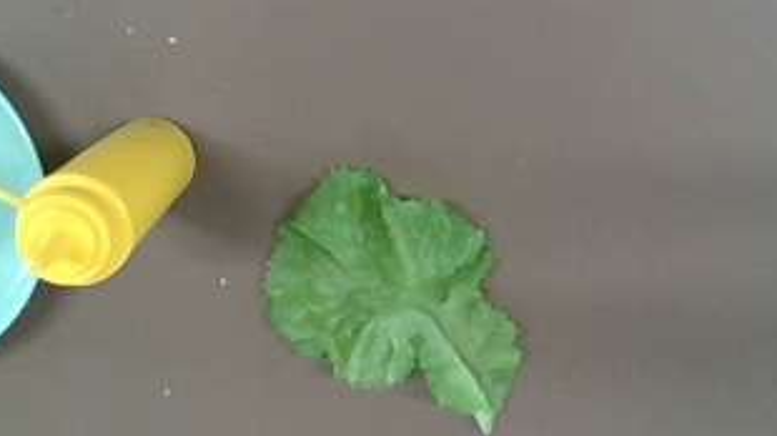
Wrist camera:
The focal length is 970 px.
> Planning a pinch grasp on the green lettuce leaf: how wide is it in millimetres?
About 150 mm, judging by the image.
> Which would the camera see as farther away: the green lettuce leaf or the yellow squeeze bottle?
Looks like the green lettuce leaf.
